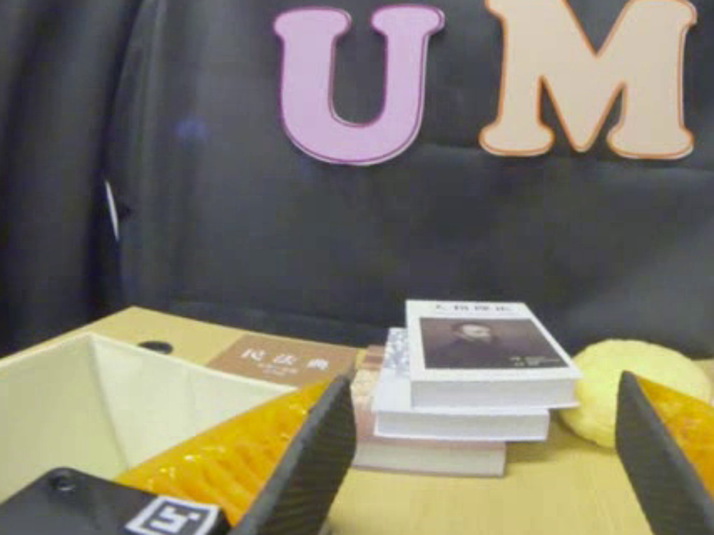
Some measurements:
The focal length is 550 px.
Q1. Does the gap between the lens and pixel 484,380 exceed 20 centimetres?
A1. Yes

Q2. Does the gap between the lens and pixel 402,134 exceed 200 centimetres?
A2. No

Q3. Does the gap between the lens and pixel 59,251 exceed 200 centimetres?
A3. No

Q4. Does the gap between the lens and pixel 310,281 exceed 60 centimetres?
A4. Yes

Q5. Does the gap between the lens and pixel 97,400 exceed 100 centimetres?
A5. No

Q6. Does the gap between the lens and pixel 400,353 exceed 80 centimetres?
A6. No

